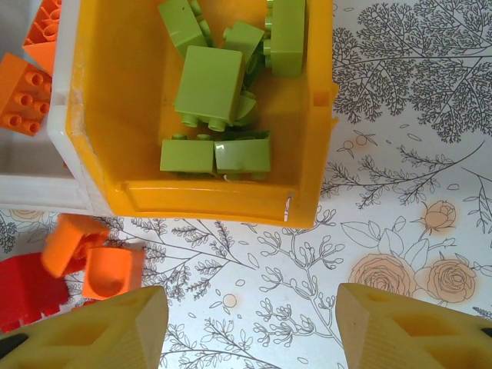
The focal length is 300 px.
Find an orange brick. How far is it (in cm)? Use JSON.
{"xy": [26, 84], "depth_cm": 20.5}
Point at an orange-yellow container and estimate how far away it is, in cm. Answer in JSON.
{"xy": [128, 63], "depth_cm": 17.2}
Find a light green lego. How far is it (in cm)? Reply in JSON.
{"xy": [207, 98], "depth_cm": 16.1}
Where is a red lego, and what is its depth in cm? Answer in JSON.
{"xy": [31, 292], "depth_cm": 18.7}
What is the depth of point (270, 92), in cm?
20.6
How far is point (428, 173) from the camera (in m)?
0.189
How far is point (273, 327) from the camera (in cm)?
19.3
